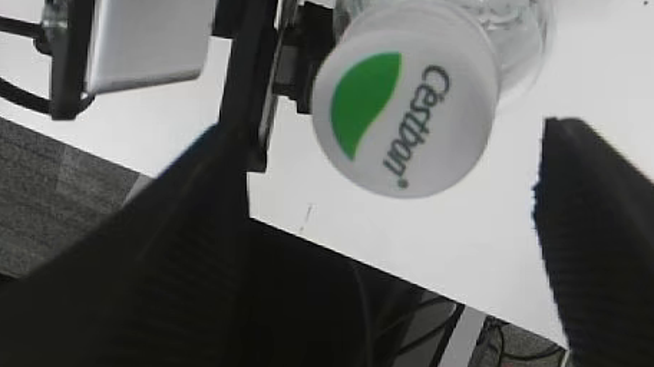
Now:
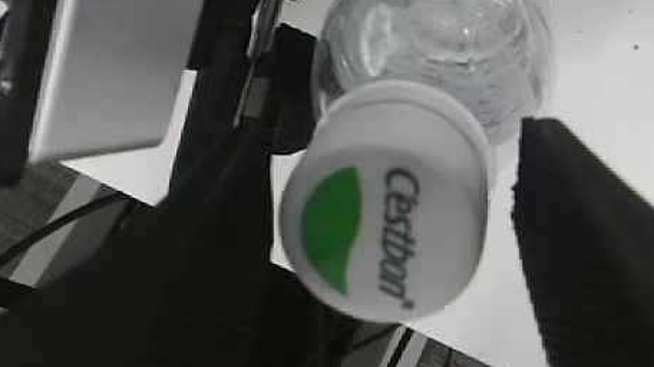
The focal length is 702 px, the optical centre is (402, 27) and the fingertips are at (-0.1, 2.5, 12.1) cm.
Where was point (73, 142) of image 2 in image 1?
[125, 71]
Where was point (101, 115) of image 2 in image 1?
[147, 47]
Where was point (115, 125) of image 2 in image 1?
[160, 57]
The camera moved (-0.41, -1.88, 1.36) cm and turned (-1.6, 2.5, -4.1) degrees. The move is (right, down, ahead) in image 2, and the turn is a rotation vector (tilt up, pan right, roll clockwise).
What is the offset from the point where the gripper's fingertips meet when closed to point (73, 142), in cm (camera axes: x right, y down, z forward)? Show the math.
Match in image 1: (125, 71)
Lens distortion: small
Without the rotation = (125, 71) rotated by (1.6, -2.5, 4.1) degrees = (87, 31)
Shift in y = 31 − 142 = -111 px
Pixels from centre = 31 − 27 = 4 px
Depth = (focal length × move down − pixels from centre × move ahead) / shift = (702 × (-1.88) − 4 × 1.36) / (-111) = (-1319.76 − 5.44) / (-111) = -1325.2 / (-111) = 11.9 cm
Right of the camera = (x − centre x) × depth / focal length = (73 − 402) × 11.9 / 702 = -5.6 cm
Down from the camera = (y − centre y) × depth / focal length = (142 − 27) × 11.9 / 702 = 1.9 cm
Offset = (right, down, depth) − fingertips = (-5.6, 1.9, 11.9) − (-0.1, 2.5, 12.1) = (-5.5, -0.6, -0.2) cm
Would closing now pinch that exact spot? no
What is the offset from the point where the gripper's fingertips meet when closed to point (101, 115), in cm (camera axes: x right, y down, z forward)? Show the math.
Match in image 1: (147, 47)
Lens distortion: small
Without the rotation = (147, 47) rotated by (1.6, -2.5, 4.1) degrees = (112, 8)
Shift in y = 8 − 115 = -107 px
Pixels from centre = 8 − 27 = -19 px
Depth = (focal length × move down − pixels from centre × move ahead) / shift = (702 × (-1.88) − (-19) × 1.36) / (-107) = (-1319.76 − (-25.84)) / (-107) = -1293.92 / (-107) = 12.1 cm
Right of the camera = (x − centre x) × depth / focal length = (101 − 402) × 12.1 / 702 = -5.2 cm
Down from the camera = (y − centre y) × depth / focal length = (115 − 27) × 12.1 / 702 = 1.5 cm
Offset = (right, down, depth) − fingertips = (-5.2, 1.5, 12.1) − (-0.1, 2.5, 12.1) = (-5.1, -1.0, 0.0) cm
Would closing now pinch that exact spot? no
